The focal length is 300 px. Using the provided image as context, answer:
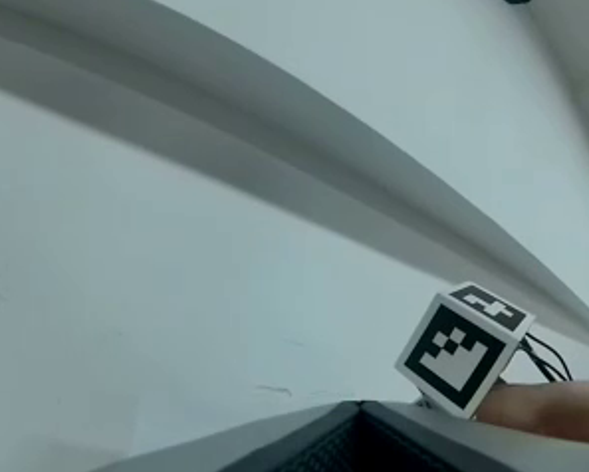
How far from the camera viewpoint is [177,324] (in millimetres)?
496

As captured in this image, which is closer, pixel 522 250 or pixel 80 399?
pixel 80 399

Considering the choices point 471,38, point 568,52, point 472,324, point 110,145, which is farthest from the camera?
point 568,52

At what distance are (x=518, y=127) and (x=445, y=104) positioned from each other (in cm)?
49.6

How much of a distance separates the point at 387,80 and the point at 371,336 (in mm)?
579

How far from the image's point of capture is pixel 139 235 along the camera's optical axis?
1.621 feet

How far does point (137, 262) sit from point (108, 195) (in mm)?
124

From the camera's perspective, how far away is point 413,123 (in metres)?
0.595

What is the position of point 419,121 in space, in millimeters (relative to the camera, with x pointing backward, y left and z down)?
(-605, -267, -258)

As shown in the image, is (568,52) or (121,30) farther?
(568,52)

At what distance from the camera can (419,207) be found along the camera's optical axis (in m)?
0.768

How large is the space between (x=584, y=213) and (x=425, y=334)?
1909mm

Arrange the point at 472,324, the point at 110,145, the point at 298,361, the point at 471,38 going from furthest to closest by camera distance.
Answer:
the point at 471,38
the point at 298,361
the point at 110,145
the point at 472,324

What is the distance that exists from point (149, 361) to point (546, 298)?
169.7 centimetres

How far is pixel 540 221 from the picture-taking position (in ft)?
2.893

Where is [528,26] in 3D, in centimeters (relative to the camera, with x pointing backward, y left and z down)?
(-126.4, -131.7, -130.0)

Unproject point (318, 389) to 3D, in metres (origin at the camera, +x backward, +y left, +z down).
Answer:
(-0.586, -0.043, 0.326)

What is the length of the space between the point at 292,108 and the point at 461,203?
46.9 centimetres

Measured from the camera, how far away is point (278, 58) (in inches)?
18.22

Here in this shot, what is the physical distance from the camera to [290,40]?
0.479 metres

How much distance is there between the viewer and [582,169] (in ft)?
4.449

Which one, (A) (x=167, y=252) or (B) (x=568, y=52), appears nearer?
(A) (x=167, y=252)

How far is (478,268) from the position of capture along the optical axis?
2.984ft
